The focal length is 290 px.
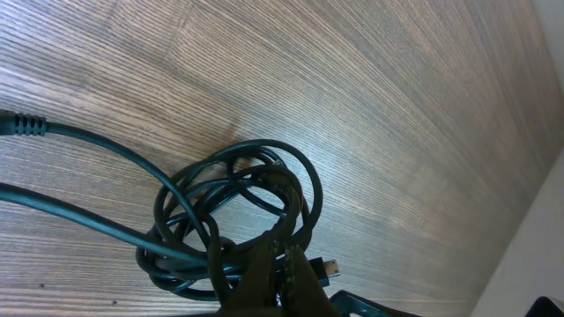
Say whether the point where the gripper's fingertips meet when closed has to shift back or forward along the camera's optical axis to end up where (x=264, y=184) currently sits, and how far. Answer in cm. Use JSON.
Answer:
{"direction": "forward", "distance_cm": 13.2}

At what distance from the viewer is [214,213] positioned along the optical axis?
0.25 metres

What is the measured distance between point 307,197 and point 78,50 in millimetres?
225

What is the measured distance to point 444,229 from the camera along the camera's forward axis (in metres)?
0.50

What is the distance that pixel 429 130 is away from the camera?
38.2cm

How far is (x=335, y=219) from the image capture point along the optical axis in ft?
1.10

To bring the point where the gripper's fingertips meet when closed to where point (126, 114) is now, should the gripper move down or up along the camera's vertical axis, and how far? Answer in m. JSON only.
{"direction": "up", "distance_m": 0.064}

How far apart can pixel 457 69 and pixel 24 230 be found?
1.546 feet

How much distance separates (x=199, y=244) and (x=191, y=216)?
0.06 m

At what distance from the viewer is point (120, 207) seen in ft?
0.68

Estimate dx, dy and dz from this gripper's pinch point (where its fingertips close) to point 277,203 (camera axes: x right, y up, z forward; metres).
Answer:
(-0.005, -0.010, 0.186)

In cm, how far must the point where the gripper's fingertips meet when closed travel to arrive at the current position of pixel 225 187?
14.5

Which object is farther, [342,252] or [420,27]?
[342,252]

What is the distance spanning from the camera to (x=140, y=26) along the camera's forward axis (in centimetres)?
17.9

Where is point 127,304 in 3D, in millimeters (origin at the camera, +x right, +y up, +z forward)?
(-127, -119, 232)

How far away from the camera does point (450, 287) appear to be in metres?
0.61

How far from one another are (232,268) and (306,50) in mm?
187

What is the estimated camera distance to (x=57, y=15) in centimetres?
15.8

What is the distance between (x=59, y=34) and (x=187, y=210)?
12.8 centimetres

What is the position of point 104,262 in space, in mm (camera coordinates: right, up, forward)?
(-133, -77, 212)

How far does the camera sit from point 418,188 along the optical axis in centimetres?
41.3

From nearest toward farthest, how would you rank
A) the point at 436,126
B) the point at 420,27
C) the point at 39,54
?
the point at 39,54, the point at 420,27, the point at 436,126

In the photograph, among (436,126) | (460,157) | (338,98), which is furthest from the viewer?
(460,157)

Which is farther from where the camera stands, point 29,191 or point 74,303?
point 74,303

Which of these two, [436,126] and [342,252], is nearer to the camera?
[342,252]

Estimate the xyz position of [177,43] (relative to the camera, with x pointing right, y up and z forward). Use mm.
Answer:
(-71, 79, 193)

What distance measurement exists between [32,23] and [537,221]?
0.98 m
